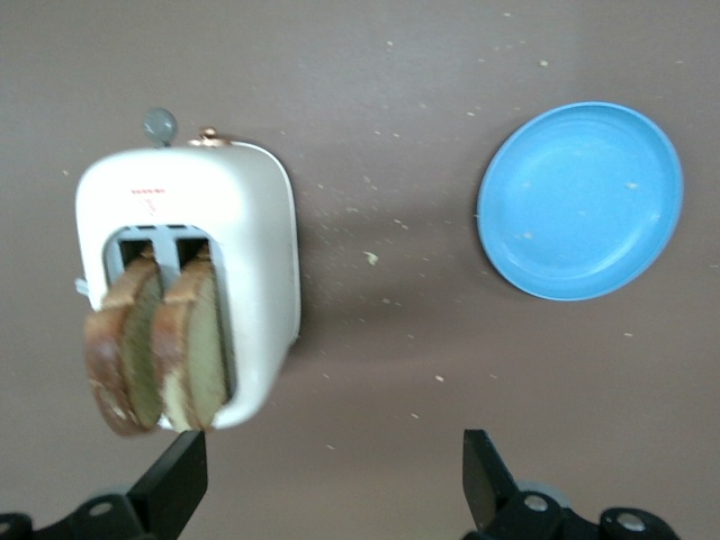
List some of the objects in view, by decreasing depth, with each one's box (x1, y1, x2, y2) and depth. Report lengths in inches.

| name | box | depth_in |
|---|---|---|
| blue plate | [478, 102, 683, 300] | 17.6 |
| white toaster | [75, 129, 300, 429] | 11.7 |
| bread slice | [152, 250, 228, 432] | 10.3 |
| bread slice | [84, 254, 162, 435] | 10.2 |

